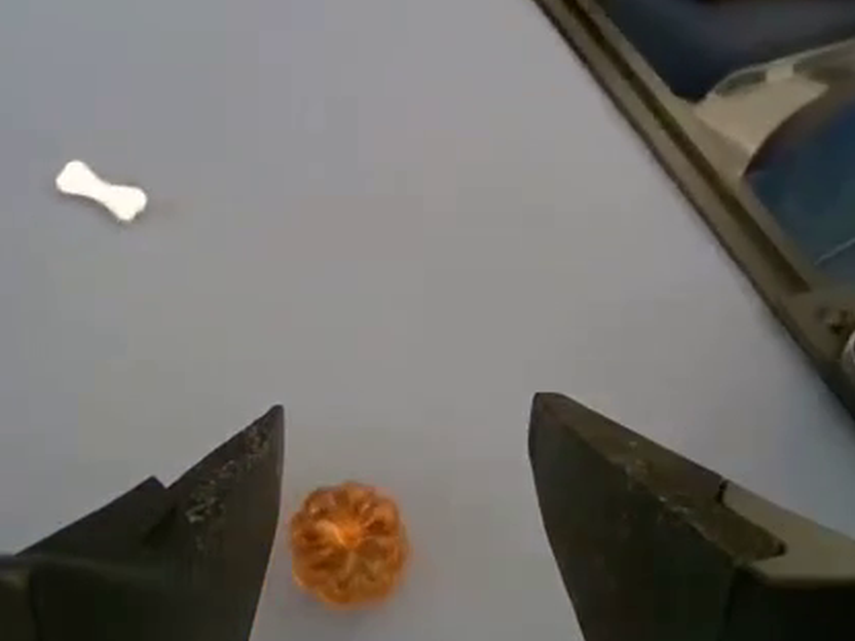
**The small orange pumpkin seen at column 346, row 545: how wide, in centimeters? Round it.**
2 centimeters wide.

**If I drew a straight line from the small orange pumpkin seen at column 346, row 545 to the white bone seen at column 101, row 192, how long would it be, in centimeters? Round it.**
About 11 centimeters, straight-line.

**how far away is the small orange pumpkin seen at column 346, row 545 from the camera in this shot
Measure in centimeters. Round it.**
I'd say 12 centimeters.

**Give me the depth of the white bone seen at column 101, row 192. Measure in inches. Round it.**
The white bone seen at column 101, row 192 sits about 7 inches away.

